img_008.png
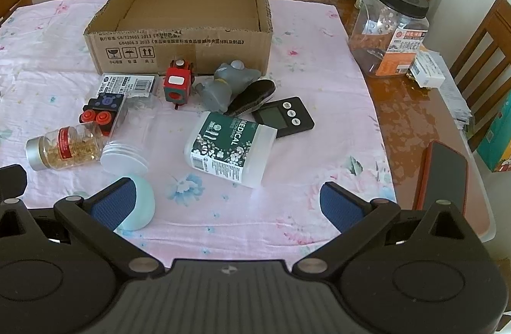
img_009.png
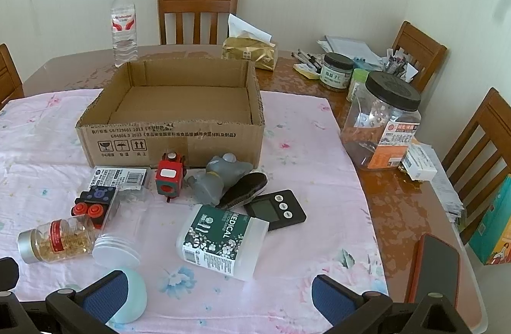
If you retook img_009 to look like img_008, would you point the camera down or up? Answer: down
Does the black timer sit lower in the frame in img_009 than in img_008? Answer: yes
